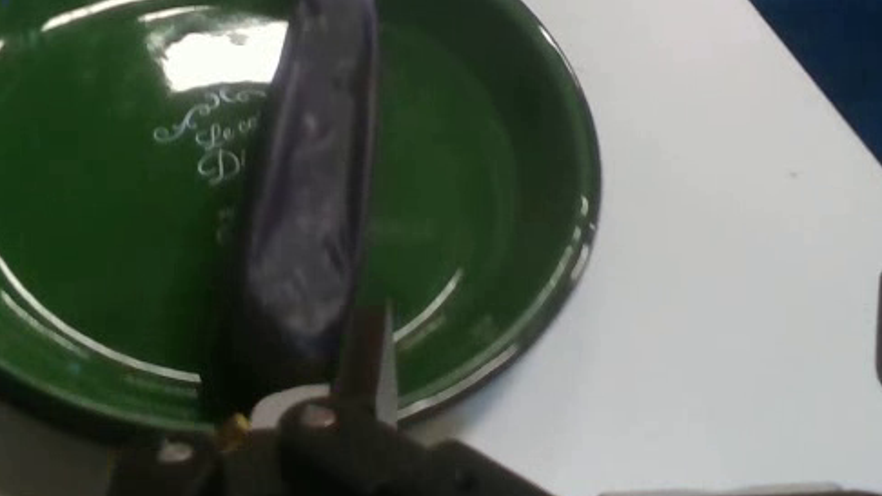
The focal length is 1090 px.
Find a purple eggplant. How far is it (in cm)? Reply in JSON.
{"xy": [287, 289], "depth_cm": 28.5}
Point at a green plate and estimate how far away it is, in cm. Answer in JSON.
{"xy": [57, 93], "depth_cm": 35.8}
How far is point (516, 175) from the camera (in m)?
0.365
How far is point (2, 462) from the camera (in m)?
0.280
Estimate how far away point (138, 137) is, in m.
0.356
